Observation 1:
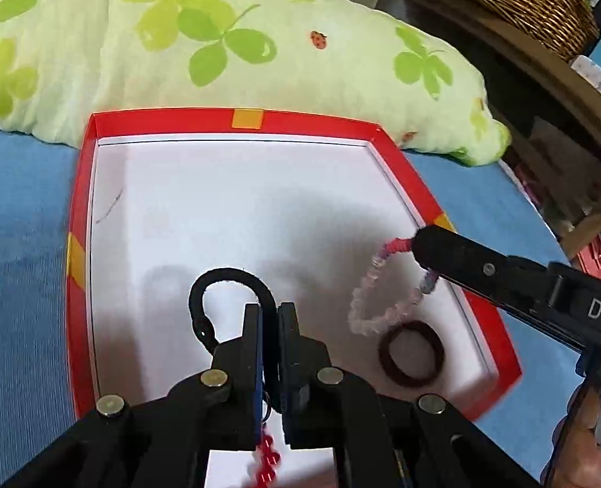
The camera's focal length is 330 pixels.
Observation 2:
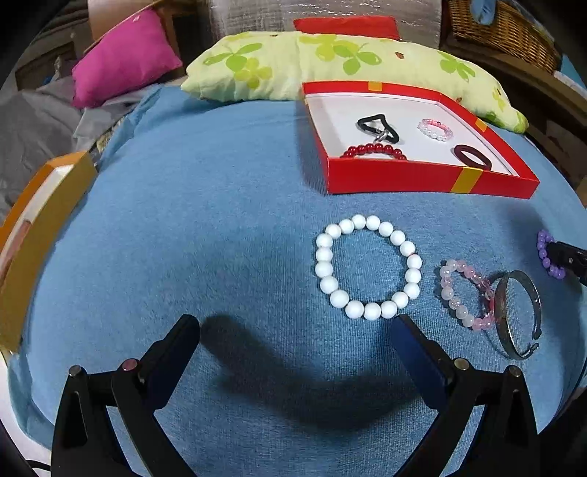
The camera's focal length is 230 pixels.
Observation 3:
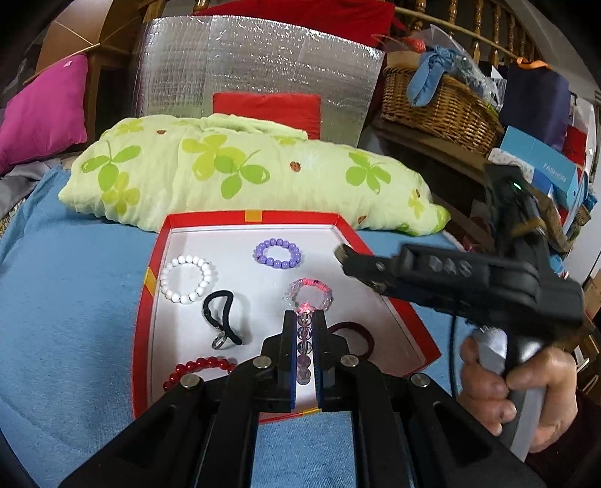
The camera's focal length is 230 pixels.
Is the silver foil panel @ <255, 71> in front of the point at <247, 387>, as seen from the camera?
No

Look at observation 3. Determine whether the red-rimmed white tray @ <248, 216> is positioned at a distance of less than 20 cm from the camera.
No

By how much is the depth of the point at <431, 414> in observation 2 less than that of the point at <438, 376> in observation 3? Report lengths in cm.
11.7

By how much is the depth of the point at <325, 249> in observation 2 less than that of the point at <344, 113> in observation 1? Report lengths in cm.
16.6

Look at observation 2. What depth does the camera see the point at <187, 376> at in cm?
10.0

